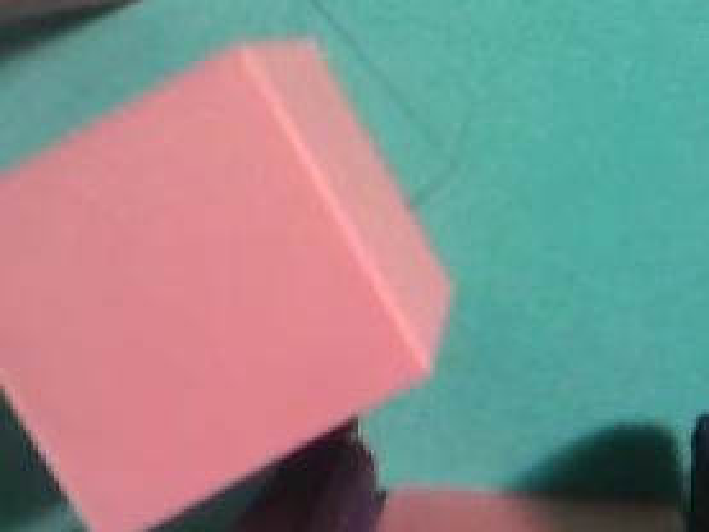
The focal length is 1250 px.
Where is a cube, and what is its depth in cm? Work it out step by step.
Position in the image: (206, 280)
Opposite edges: (2, 392), (389, 177)
Span in pixels = sqrt((389 - 2)^2 + (392 - 177)^2) = 443 px
Physical span ≈ 3.7 cm
Depth = focal length * physical span / span in pixels = 1250 * 3.7 / 443 = 10.4 cm
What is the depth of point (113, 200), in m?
0.10
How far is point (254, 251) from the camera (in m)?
0.10
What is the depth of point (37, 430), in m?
0.10
